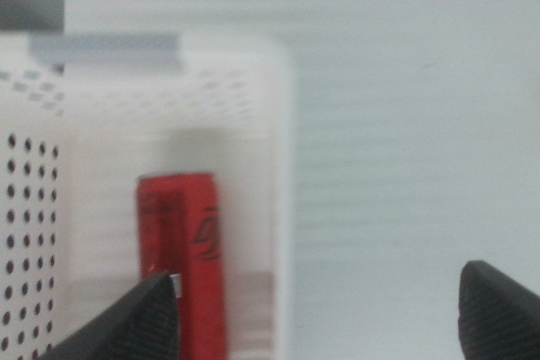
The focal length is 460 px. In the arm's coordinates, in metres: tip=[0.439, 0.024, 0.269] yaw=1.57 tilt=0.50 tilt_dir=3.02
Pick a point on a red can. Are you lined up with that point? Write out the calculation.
Red can: at (180, 260)
Where the gripper would land: (297, 265)
Gap right in the picture ~ -0.073 m
Gap up in the picture ~ 0.009 m
Picture right, in the arm's axes = (cos(yaw), sin(yaw)) = (cos(1.57), sin(1.57)) = (0.001, 1.000)
Picture up, in the arm's axes = (-sin(yaw), cos(yaw)) = (-1.000, 0.001)
Move = gap right * picture right + gap up * picture up = -0.073 * (0.001, 1.000) + 0.009 * (-1.000, 0.001) = (-0.009, -0.073) m
Target = tip + move = (0.439, 0.024) + (-0.009, -0.073) = (0.430, -0.049) m
Length of the move = sqrt((-0.009)**2 + (-0.073)**2) = 0.074 m
Lined up (within 0.02 m)? 0.074 >= 0.02, so no
